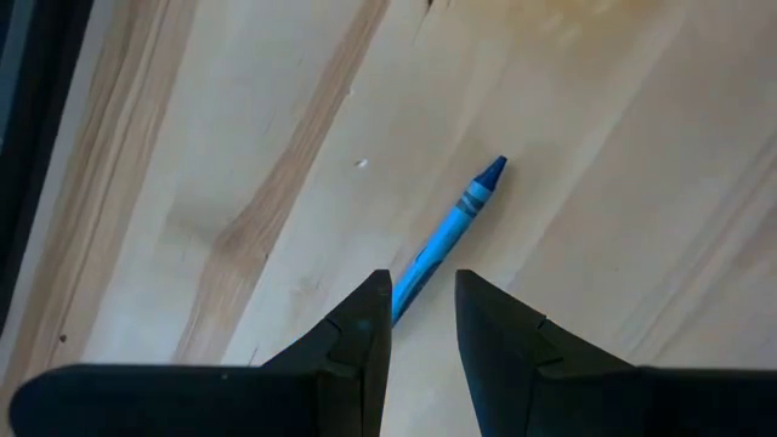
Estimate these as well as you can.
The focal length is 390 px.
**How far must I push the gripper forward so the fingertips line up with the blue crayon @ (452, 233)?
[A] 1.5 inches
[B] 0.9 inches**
[A] 1.5 inches

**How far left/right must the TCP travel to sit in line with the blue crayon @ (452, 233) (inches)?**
0.5 inches right

